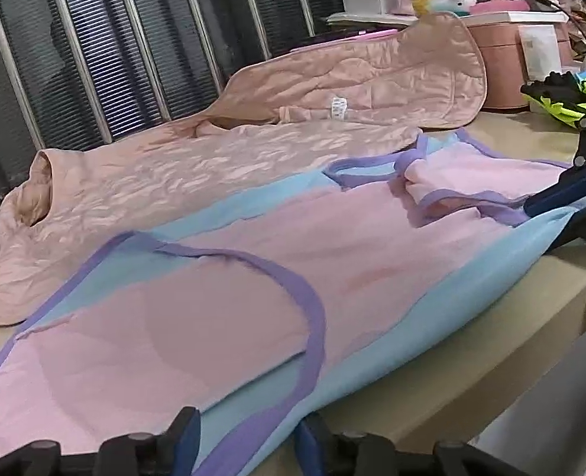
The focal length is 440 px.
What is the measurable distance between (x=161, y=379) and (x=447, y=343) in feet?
0.473

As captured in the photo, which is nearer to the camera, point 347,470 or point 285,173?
point 347,470

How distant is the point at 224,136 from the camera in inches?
31.21

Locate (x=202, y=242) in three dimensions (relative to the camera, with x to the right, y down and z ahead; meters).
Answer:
(-0.071, 0.003, 0.347)

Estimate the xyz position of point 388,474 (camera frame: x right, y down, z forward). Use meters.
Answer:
(0.021, 0.047, 0.080)

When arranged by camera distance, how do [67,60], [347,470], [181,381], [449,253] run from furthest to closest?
[67,60], [449,253], [181,381], [347,470]

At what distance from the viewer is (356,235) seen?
0.300m

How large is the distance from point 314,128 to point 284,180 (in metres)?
0.254

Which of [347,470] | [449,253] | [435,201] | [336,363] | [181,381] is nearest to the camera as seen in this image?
[347,470]

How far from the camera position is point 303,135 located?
62.9cm

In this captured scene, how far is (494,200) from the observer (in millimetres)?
280

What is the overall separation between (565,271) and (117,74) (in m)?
0.879

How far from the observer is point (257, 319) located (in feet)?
0.789

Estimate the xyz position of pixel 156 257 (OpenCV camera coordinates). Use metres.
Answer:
(-0.111, 0.014, 0.348)

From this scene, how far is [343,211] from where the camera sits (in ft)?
1.111

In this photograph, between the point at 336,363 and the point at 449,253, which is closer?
the point at 336,363

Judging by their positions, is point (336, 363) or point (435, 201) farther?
point (435, 201)

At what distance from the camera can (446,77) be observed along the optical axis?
627 mm

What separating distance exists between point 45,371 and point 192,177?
356 millimetres

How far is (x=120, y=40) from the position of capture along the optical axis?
82.0cm

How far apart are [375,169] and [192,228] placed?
0.174m

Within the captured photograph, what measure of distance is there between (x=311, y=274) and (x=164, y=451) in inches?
7.15

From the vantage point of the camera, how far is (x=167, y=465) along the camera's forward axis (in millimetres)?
90
